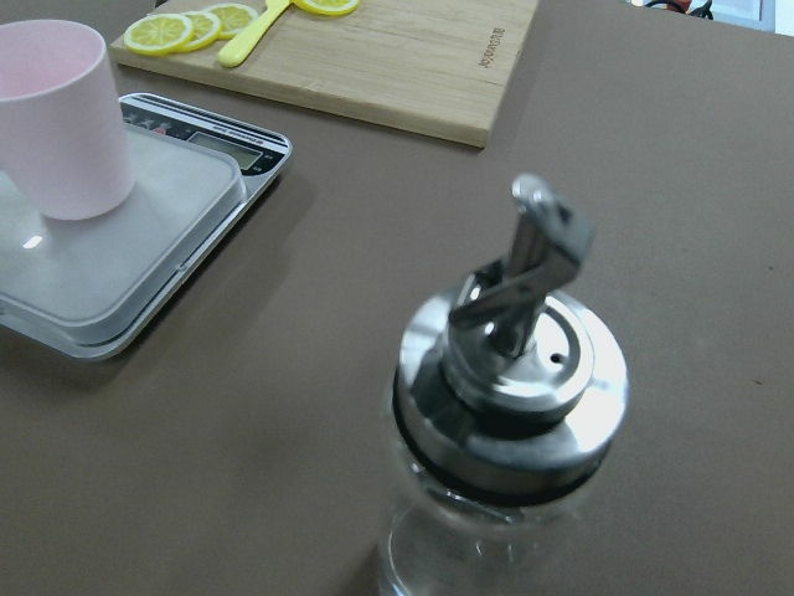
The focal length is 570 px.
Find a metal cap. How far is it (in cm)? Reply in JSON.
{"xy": [511, 384], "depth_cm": 11.6}
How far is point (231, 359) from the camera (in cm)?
31.5
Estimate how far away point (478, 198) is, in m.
0.404
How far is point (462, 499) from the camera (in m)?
0.127
